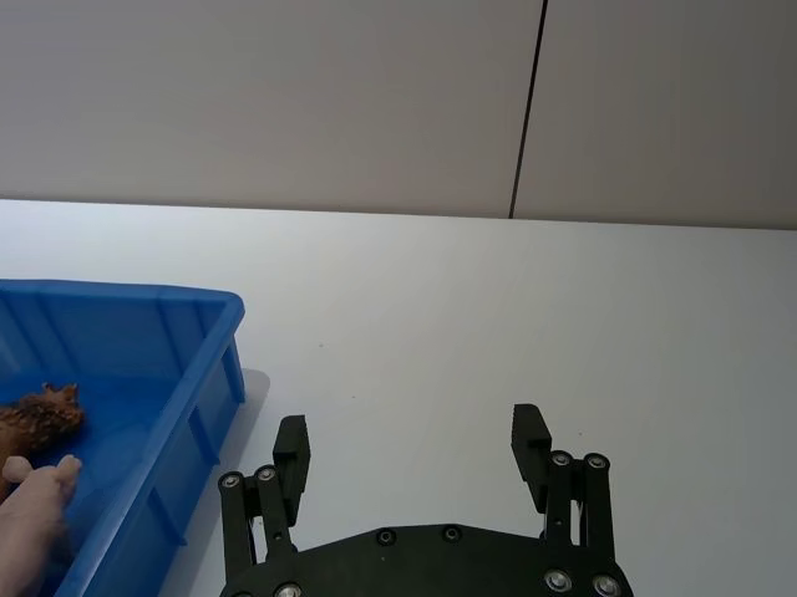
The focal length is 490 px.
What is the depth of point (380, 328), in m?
0.381
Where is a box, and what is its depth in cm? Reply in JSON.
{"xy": [213, 311], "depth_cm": 28.9}
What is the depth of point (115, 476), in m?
0.269
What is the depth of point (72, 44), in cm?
45.4
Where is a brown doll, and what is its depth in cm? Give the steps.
Pixel: (44, 414)
Opposite edges: (24, 396), (49, 447)
Span in pixels = √((49 − 24)² + (447 − 396)²) = 57 px
Actual span ≈ 3.2 cm
Depth = focal length × actual span / span in pixels = 490 × 3.2 / 57 = 27.5 cm
